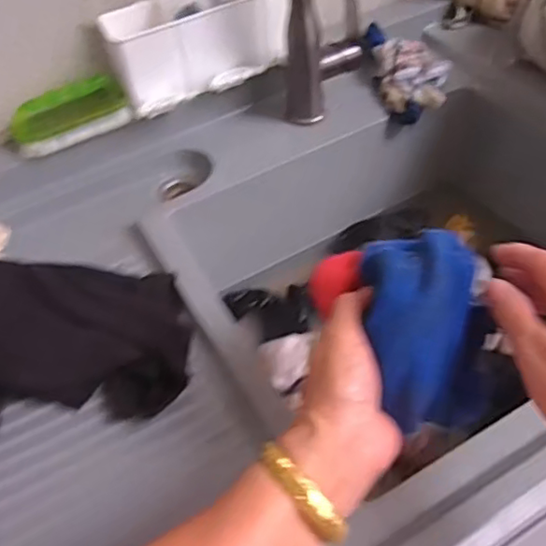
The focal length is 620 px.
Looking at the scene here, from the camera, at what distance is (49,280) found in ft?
2.049

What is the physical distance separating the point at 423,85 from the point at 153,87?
0.344 metres

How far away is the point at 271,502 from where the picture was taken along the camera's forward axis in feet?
1.099

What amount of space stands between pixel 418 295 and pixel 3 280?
0.425 meters

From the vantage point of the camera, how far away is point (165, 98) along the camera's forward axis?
0.726m

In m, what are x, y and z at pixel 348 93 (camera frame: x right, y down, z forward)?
(0.102, -0.243, 0.820)

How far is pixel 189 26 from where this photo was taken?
0.706 m

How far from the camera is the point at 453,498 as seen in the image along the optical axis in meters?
0.451

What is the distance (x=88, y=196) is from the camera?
73.9 centimetres

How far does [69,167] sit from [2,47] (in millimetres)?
171

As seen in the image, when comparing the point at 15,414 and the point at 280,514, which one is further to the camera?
the point at 15,414

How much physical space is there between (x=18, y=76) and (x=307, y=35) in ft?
1.203

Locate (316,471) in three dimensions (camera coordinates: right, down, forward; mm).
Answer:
(24, 108, 342)

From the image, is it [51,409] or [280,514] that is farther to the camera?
[51,409]

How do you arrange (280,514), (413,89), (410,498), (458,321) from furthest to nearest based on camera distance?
(413,89), (410,498), (458,321), (280,514)

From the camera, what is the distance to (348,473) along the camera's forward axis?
35.0 centimetres

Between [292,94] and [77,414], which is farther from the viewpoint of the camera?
[292,94]

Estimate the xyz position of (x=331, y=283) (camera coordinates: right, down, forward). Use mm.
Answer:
(42, 7, 444)

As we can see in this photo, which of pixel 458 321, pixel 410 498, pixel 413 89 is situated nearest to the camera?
pixel 458 321

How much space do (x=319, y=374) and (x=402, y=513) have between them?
148mm

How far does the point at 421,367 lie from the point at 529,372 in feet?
0.197

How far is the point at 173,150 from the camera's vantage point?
765 mm

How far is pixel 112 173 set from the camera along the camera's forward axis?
74.4cm
